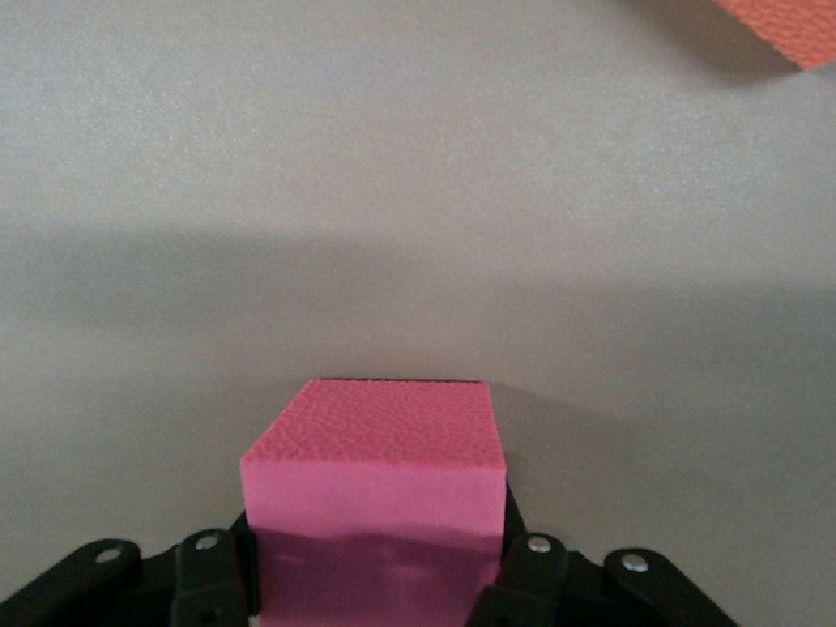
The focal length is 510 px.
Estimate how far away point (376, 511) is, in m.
0.112
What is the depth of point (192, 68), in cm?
15.3
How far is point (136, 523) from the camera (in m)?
0.185
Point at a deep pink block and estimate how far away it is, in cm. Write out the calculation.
Location: (375, 477)
Edges: (246, 503), (503, 503)
Size in the image = 503 − 246 = 257 px
Physical size ≈ 5.8 cm
Distance = focal length × physical size ÷ size in the image = 510 × 5.8 ÷ 257 = 11.5 cm
